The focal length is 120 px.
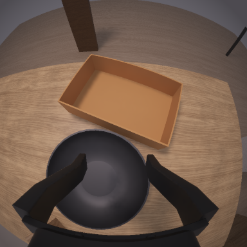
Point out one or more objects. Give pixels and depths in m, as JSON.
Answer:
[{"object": "bin", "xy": [125, 99], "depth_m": 0.267}, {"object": "bowl", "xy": [104, 179], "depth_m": 0.216}]

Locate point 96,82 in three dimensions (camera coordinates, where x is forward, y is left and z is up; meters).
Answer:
(0.281, 0.066, 0.104)

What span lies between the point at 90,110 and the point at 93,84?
7.2cm

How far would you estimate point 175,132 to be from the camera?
9.88 inches

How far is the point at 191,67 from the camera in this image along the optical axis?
137.1cm

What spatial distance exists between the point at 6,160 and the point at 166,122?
446mm

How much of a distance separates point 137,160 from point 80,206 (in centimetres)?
14.7

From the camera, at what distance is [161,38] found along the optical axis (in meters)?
1.55

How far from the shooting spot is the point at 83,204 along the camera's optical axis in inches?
7.50

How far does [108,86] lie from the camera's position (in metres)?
0.28

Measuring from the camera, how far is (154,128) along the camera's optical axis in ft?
0.82

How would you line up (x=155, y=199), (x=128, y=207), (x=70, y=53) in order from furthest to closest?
(x=70, y=53), (x=155, y=199), (x=128, y=207)

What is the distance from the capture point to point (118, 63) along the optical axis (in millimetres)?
243

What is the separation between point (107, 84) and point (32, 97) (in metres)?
0.23

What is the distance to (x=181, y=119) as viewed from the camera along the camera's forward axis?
260 millimetres

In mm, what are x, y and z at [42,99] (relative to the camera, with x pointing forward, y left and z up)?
(269, 220, 65)

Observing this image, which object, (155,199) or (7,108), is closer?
(155,199)

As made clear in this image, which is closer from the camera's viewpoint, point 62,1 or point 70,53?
point 62,1
